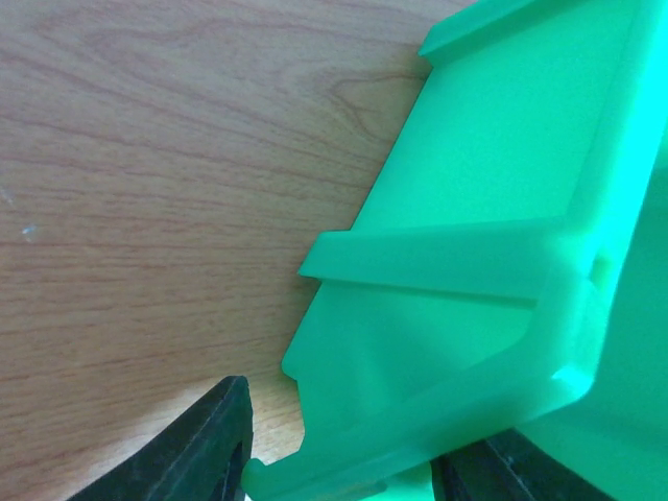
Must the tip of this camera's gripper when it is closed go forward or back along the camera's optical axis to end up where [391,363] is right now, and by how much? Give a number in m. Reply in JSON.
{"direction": "back", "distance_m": 0.018}

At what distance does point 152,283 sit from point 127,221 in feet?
0.048

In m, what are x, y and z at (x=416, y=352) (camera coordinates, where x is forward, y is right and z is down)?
(0.073, 0.016, 0.018)

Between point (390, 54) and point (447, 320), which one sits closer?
point (447, 320)

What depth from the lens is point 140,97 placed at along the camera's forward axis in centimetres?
9.0

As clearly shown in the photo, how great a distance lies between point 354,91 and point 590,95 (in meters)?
0.066

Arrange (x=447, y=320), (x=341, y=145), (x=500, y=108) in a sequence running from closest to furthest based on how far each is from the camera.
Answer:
(x=447, y=320), (x=500, y=108), (x=341, y=145)

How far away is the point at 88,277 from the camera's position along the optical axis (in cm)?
8.5

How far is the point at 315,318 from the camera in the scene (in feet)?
0.352

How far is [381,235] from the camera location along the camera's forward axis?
0.092m

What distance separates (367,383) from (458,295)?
25 mm

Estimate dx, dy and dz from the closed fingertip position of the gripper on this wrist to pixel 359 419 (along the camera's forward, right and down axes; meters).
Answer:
(-0.021, 0.004, -0.004)

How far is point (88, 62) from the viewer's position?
8.4 cm

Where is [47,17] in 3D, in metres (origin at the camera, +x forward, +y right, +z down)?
(0.080, -0.056, -0.046)

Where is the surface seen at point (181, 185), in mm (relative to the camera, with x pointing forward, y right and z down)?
(95, -35, -16)

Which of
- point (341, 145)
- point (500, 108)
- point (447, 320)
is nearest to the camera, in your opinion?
point (447, 320)

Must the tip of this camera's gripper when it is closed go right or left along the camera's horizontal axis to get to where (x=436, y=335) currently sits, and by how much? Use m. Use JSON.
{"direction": "right", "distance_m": 0.017}

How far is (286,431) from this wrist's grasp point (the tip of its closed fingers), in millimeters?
26

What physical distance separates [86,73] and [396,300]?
0.079 metres

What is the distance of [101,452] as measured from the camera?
0.086 metres

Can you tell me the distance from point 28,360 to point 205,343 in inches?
1.37

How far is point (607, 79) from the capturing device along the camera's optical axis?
2.98 inches

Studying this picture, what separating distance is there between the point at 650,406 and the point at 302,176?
0.136m

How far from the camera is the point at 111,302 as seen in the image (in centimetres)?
8.7

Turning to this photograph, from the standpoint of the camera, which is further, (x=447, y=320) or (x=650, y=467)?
(x=650, y=467)

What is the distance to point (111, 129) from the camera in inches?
3.41
